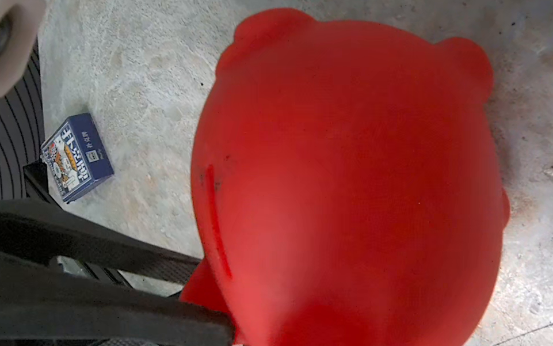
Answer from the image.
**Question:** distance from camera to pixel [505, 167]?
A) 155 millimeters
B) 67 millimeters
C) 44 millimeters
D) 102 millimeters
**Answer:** A) 155 millimeters

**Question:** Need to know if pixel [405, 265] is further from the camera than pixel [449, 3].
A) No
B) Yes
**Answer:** A) No

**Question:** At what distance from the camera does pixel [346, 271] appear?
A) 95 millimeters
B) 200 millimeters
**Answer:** A) 95 millimeters

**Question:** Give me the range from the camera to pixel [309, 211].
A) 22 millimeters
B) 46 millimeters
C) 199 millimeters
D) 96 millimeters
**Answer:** D) 96 millimeters

